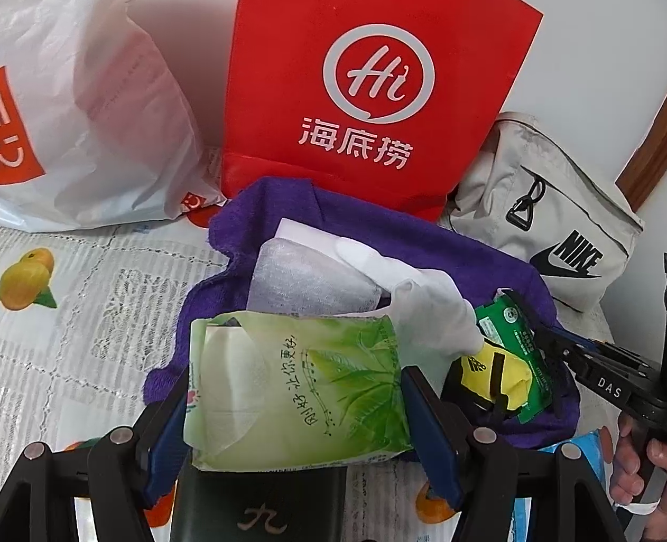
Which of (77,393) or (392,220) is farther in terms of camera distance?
(392,220)

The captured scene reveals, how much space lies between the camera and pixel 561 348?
21.3cm

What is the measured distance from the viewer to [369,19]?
0.178 m

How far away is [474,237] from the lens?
0.358 metres

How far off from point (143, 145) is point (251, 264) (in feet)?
0.403

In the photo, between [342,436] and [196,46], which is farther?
[196,46]

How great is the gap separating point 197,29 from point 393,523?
0.467m

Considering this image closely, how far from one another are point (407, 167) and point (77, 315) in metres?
0.302

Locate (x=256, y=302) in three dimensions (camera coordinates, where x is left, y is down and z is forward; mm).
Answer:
(49, 20, 203)

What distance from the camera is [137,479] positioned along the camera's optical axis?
55 millimetres

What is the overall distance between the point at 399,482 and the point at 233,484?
13.2 centimetres

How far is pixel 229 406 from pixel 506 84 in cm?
29.3

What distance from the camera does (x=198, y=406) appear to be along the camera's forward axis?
84mm

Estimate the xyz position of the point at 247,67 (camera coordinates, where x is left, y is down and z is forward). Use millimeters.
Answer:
(62, -157, 207)

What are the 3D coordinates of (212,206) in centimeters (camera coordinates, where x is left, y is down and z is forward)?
(11.6, -6.4, 29.5)

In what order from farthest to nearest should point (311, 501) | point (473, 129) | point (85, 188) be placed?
1. point (473, 129)
2. point (85, 188)
3. point (311, 501)

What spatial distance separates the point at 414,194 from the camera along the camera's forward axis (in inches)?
11.93

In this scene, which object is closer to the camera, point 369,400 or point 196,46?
point 369,400

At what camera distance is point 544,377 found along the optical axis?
26.3 cm

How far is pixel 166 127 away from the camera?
0.690ft

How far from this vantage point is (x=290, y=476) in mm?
124

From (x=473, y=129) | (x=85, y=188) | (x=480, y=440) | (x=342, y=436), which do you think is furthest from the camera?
(x=473, y=129)

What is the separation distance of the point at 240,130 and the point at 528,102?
0.390 metres
